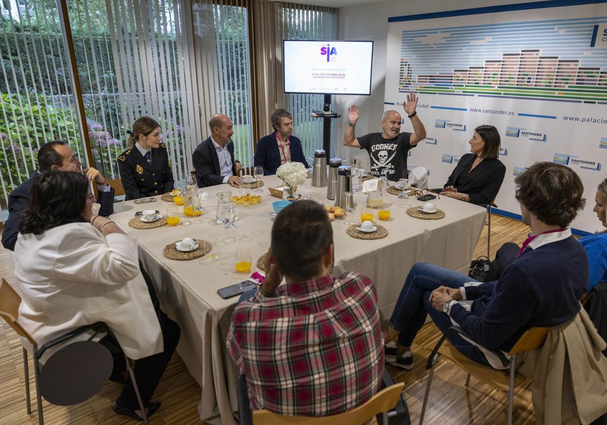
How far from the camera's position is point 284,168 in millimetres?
2697

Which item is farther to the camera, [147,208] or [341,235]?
[147,208]

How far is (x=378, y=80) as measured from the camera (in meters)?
6.19

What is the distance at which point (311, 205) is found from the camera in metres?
1.30

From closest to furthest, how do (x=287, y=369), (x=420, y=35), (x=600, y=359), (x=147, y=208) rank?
(x=287, y=369) → (x=600, y=359) → (x=147, y=208) → (x=420, y=35)

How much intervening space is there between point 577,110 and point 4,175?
20.4 ft

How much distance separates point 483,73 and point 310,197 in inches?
128

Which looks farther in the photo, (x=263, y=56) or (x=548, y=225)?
(x=263, y=56)

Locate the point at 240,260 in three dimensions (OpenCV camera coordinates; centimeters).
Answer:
(-30, 23, 188)

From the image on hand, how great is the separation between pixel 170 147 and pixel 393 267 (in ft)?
13.0

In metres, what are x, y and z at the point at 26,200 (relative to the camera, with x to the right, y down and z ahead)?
(-1.65, -0.07, 2.34)

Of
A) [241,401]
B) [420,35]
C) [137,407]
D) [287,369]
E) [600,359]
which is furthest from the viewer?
[420,35]

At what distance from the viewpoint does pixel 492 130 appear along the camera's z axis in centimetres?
326

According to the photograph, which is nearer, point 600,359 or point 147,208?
point 600,359

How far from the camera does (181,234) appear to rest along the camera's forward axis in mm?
2346

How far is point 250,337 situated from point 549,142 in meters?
4.52

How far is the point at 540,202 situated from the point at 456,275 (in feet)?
2.18

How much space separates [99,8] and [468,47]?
4.37 meters

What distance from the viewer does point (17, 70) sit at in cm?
411

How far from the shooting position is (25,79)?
4.17 m

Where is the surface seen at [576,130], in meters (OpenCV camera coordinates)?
(2.89, -0.87, 4.16)

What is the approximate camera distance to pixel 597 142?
403 centimetres

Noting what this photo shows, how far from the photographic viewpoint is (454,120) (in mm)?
5195
